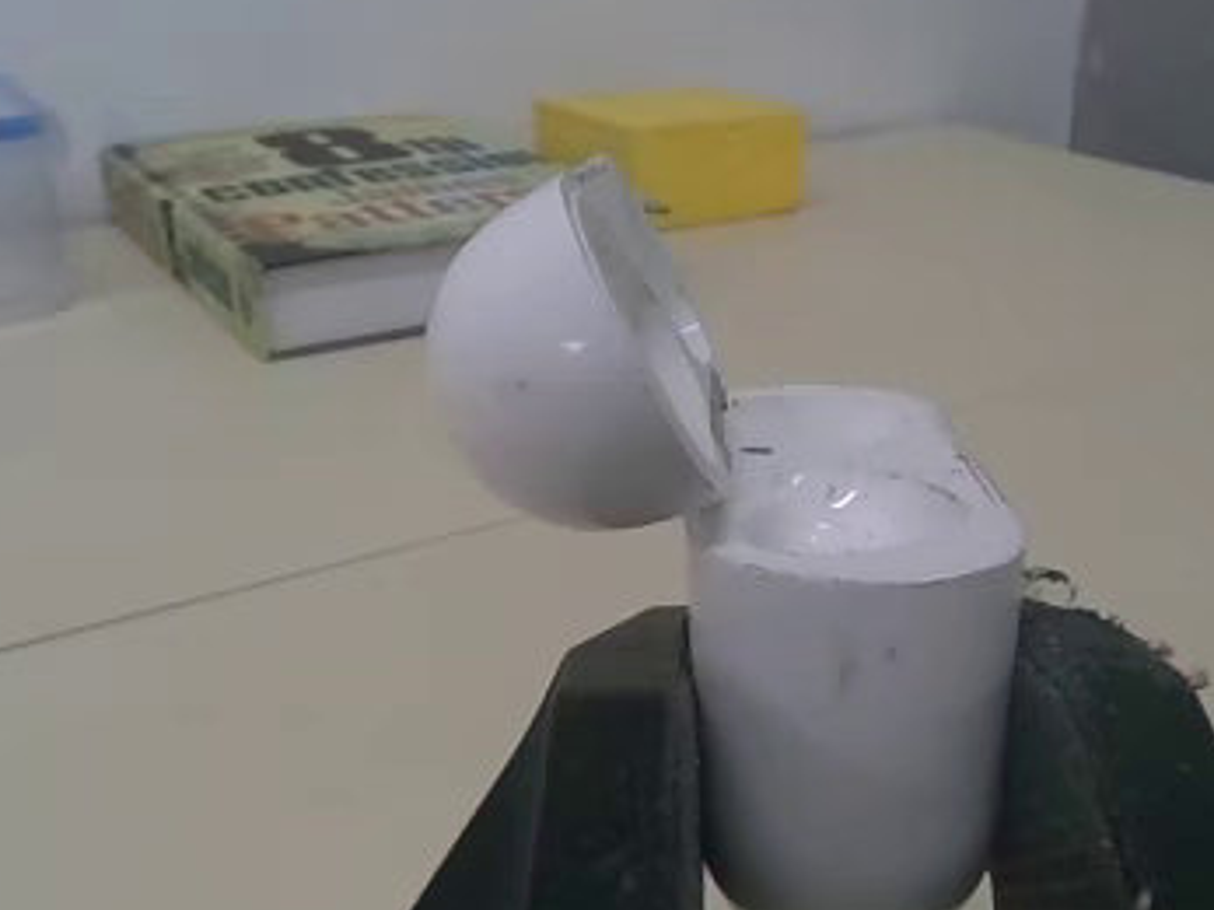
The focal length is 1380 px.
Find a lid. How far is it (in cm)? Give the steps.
Position in the image: (568, 351)
Endpoints: (504, 216), (643, 522)
Size in pixels = √((643 − 504)² + (522 − 216)²) = 336 px
True size ≈ 1.9 cm
Depth = focal length × true size ÷ size in pixels = 1380 × 1.9 ÷ 336 = 7.8 cm
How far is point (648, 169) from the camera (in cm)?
61.7
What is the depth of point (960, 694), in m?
0.08
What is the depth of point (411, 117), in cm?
68.7
